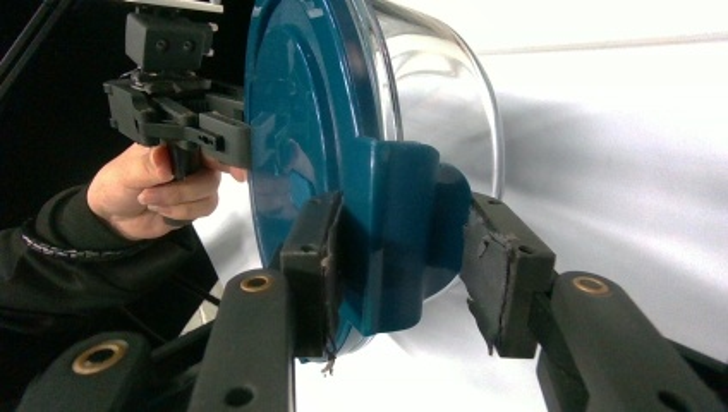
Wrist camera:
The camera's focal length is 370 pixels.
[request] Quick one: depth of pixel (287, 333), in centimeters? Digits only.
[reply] 5.5
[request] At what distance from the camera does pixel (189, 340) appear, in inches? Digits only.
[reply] 2.5
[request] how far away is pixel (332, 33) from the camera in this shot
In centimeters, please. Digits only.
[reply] 9.3
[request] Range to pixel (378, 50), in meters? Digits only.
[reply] 0.092
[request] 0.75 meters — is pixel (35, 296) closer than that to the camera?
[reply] Yep.
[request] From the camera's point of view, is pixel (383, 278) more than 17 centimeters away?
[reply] Nope.
